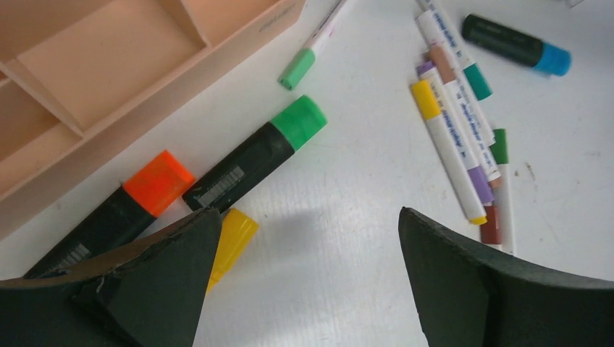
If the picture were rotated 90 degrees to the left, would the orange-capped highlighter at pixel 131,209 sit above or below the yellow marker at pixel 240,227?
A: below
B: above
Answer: A
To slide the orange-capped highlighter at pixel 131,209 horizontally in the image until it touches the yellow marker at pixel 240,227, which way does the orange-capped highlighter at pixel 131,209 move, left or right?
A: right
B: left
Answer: A
